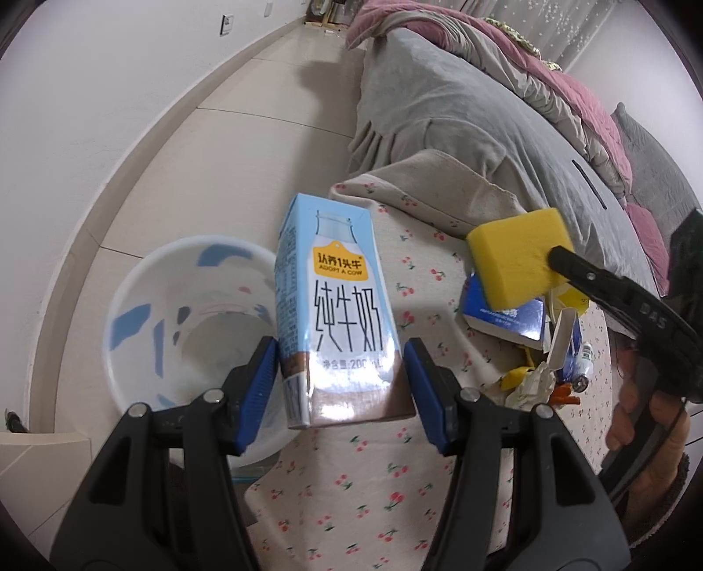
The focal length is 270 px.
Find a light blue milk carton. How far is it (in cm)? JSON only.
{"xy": [338, 336], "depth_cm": 10.5}
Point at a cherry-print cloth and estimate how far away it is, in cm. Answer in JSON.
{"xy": [355, 496], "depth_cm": 15.0}
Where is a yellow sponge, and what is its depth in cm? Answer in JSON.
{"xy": [509, 248], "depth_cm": 15.9}
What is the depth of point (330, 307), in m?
0.110
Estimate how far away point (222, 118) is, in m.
0.706
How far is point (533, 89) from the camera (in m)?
0.626
